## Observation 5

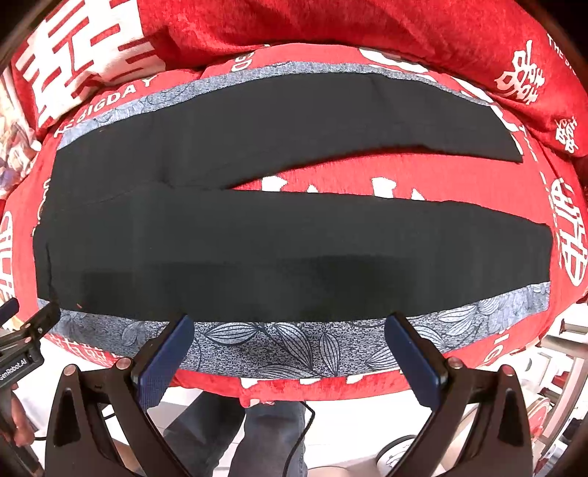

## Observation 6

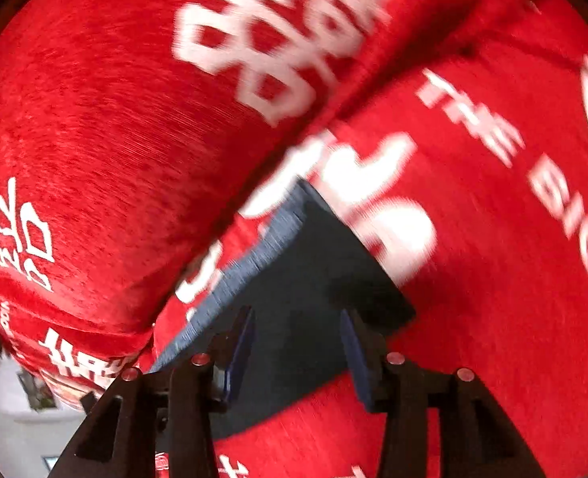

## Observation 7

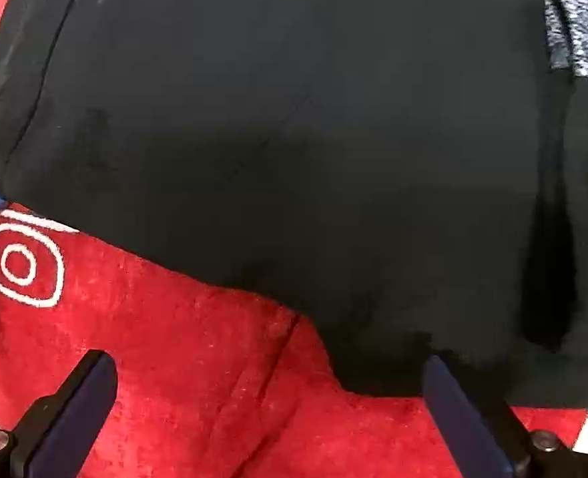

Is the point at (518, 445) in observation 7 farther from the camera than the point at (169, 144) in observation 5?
no
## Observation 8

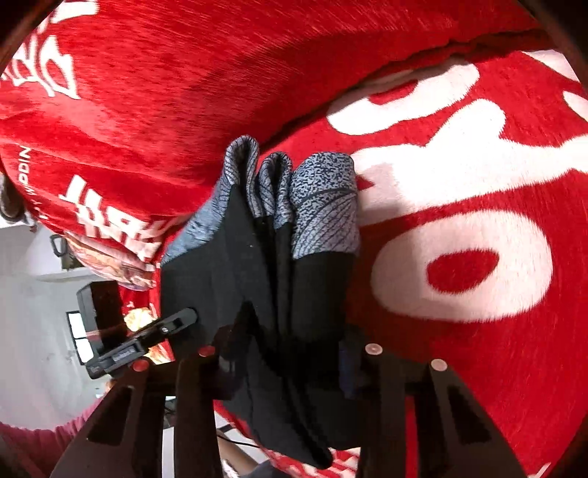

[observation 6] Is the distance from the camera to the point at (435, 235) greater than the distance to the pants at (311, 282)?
no
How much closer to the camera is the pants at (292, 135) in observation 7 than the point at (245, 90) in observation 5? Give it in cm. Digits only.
6.6
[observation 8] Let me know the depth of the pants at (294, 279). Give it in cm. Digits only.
10.7
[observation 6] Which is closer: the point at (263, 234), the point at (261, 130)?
point at (261, 130)
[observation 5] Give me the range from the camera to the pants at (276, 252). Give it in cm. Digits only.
17.3
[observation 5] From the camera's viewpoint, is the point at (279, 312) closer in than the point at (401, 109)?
yes
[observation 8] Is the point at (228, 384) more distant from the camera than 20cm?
no
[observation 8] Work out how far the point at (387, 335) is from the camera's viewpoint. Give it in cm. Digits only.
13.4
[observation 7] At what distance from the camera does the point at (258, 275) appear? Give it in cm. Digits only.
16.2
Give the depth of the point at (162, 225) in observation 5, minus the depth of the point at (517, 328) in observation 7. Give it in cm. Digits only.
5.7
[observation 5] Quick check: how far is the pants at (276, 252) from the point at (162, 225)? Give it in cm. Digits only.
11.1
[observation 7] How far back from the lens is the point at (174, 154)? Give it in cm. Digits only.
16.3
